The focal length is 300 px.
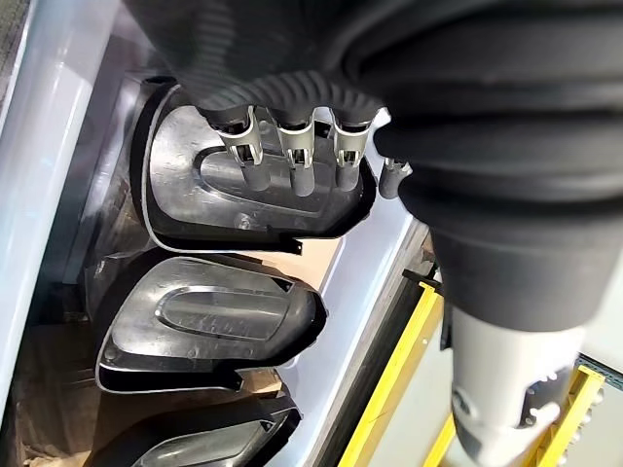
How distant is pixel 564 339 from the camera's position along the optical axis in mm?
57

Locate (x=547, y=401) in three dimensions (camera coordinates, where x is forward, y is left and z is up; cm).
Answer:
(6.4, -4.8, -3.1)

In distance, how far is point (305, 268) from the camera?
449 millimetres

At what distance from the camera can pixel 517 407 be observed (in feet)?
0.212

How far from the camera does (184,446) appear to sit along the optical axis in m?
0.287

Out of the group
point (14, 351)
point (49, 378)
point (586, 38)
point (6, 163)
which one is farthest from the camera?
point (49, 378)

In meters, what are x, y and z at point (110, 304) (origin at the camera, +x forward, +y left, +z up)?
(0.272, 0.185, -0.047)

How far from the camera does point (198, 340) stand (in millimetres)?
364

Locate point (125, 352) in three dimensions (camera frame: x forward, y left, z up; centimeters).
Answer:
(30.8, 19.4, -10.3)

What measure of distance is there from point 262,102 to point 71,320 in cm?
43.3

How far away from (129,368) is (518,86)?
0.371 meters

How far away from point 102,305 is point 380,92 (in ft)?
1.014

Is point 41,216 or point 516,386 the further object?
point 41,216

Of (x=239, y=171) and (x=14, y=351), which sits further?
(x=239, y=171)

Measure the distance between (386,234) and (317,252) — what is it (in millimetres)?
106

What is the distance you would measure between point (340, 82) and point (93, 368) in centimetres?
31.4

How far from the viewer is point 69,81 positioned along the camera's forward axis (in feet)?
0.482

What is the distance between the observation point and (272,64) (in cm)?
7.4

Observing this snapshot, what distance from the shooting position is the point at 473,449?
0.076 m

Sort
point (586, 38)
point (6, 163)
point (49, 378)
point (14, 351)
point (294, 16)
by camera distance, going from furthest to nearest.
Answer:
point (49, 378) > point (14, 351) > point (6, 163) > point (294, 16) > point (586, 38)

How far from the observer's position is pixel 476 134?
49 millimetres
